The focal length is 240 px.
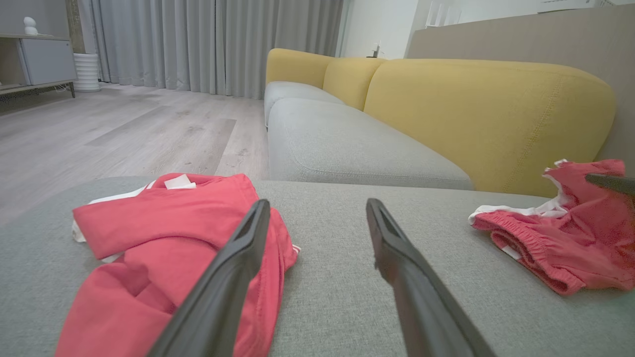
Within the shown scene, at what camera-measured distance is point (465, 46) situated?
4.024 feet

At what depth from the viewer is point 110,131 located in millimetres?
1505

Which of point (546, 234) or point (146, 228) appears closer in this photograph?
point (146, 228)

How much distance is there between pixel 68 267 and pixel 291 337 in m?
0.20

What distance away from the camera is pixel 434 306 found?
0.06m

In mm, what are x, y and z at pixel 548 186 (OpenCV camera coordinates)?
(671, -9, 678)

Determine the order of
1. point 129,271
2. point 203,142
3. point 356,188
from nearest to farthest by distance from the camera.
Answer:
point 129,271 < point 356,188 < point 203,142

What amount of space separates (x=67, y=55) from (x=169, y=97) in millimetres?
883

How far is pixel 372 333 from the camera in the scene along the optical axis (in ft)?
0.60

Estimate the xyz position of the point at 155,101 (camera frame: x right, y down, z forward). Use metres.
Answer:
(-1.633, -0.885, 2.375)

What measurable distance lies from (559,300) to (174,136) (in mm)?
1864

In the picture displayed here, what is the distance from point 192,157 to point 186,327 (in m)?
1.46

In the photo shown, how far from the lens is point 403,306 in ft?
0.24

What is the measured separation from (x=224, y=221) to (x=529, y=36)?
1.32 meters

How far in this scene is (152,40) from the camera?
9.414 ft

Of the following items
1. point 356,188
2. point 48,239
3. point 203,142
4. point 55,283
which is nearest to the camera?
point 55,283

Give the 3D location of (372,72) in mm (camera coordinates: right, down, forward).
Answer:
(356, -769, 1571)

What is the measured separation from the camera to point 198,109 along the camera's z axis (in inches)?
93.34

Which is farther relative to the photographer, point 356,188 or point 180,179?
point 356,188

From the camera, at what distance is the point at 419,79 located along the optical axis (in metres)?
1.07

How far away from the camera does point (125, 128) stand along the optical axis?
158.6 centimetres

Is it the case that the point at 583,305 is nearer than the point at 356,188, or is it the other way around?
the point at 583,305

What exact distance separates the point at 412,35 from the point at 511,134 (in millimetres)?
1388
